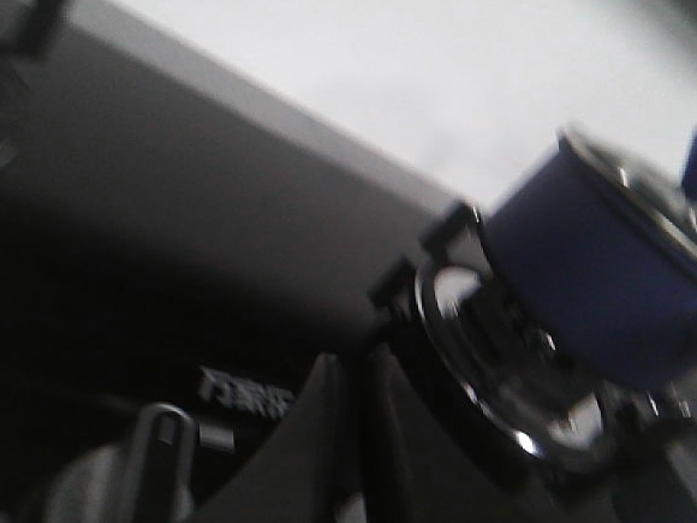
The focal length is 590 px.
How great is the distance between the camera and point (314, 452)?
3.05 inches

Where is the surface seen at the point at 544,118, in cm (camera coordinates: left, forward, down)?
(-21.5, 63.4, -15.6)

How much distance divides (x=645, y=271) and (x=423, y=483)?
0.27 metres

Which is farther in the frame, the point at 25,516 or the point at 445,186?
the point at 445,186

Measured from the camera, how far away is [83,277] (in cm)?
25.4

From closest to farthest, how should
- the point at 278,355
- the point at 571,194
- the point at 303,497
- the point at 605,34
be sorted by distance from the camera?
the point at 303,497, the point at 278,355, the point at 571,194, the point at 605,34

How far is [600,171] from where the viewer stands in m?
0.31

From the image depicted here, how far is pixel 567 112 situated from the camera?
633mm

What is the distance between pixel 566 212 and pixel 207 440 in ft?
0.71

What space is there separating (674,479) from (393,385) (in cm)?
46.4

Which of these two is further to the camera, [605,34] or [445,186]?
[445,186]

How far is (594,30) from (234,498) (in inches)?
24.67

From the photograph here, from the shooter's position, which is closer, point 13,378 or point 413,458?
point 413,458

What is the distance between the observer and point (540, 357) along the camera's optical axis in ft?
1.18

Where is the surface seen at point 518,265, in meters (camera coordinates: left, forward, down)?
(-0.099, 0.342, 0.002)

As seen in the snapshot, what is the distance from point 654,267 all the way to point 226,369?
216 millimetres

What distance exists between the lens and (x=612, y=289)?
31.1 cm

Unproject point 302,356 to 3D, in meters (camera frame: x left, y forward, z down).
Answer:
(0.023, 0.303, 0.048)

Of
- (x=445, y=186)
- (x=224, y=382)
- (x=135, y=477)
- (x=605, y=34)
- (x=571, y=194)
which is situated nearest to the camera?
(x=135, y=477)

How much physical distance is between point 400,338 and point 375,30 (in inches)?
12.64

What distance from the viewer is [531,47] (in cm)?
58.2

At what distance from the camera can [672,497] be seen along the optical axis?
0.44 meters

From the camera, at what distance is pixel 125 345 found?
0.24 meters
